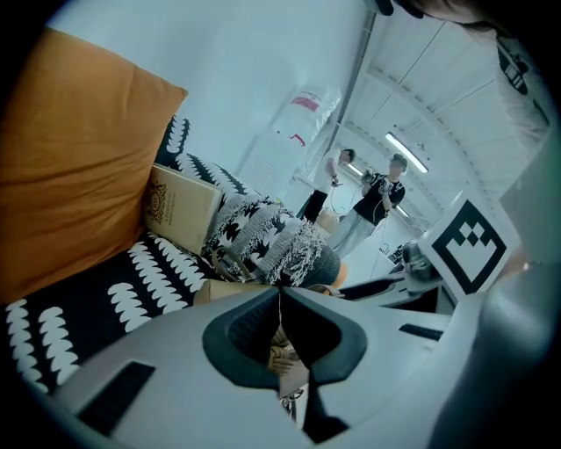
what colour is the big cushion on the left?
orange-brown
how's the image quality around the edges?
it's dark at the corners and blurry near the edges, like a wide fisheye shot.
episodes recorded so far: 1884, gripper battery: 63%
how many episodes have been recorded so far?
1884 episodes
Which has the lower depth value, the tan book at column 179, row 210 or the point at column 358, row 153?
tan book at column 179, row 210
Which one is closer up, the point at column 229, row 111 or the point at column 168, row 254?
point at column 168, row 254
Is the point at column 362, row 127 or the point at column 324, row 221 the nearer one?
point at column 362, row 127
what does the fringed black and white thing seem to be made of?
it looks like some kind of woven fabric.
